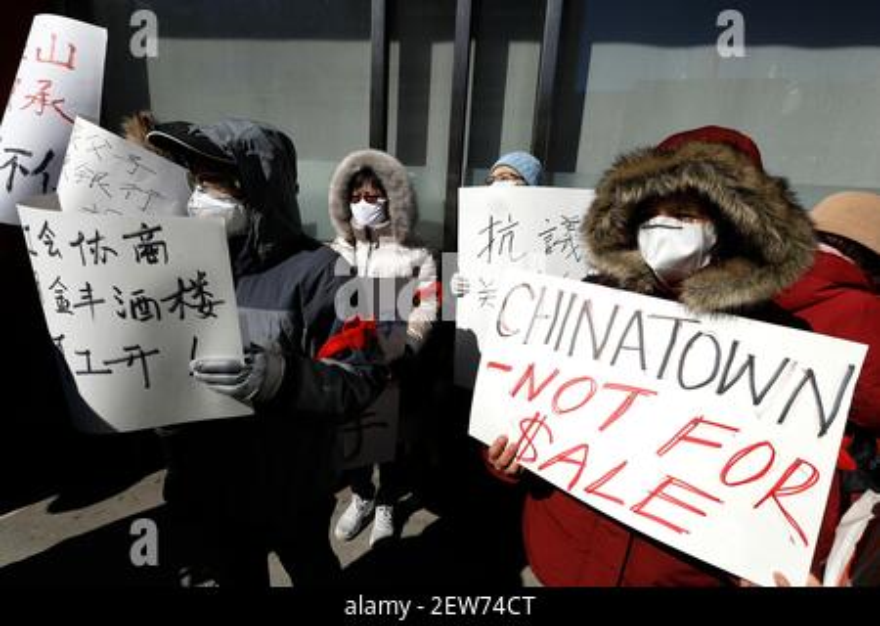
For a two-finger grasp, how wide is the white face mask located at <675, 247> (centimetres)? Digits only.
13.7
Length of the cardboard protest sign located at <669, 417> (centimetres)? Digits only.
64.6
